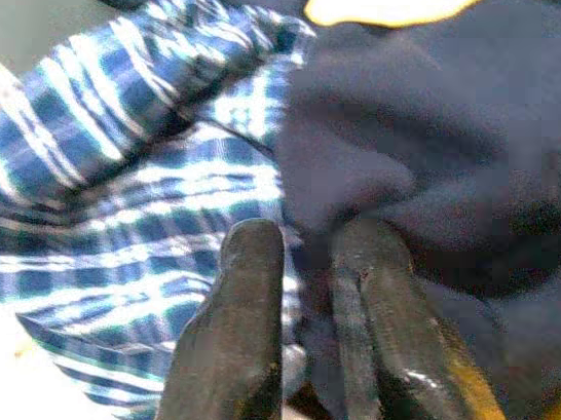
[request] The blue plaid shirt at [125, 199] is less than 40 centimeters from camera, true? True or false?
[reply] True.
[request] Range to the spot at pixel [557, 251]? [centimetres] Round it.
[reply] 9 centimeters.
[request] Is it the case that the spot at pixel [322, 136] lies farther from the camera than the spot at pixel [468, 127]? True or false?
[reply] True.
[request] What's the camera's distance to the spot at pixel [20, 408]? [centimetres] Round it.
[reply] 71 centimeters.
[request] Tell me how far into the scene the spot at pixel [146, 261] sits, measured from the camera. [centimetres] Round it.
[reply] 15 centimeters.
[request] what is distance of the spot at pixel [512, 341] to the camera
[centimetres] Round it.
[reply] 10 centimeters.
